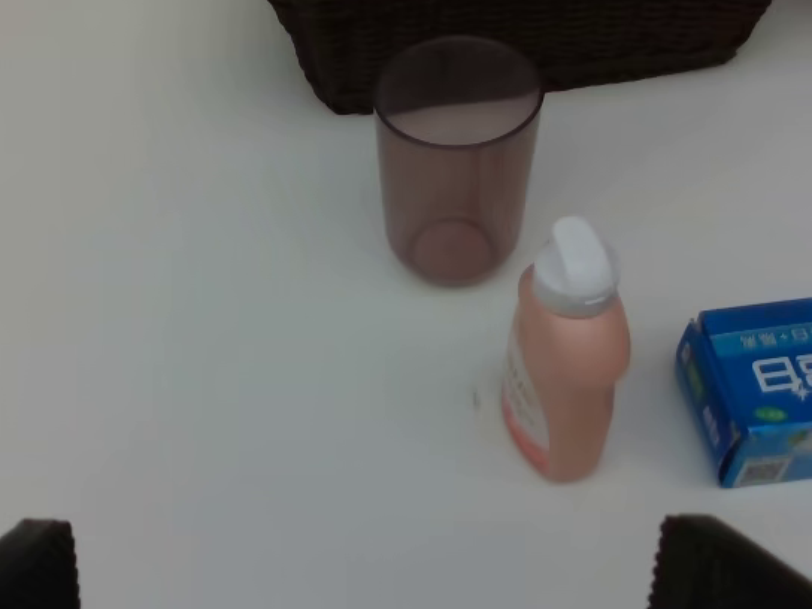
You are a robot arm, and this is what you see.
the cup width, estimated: 6.7 cm
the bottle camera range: 31.6 cm
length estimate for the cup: 11.5 cm
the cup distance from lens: 36.4 cm
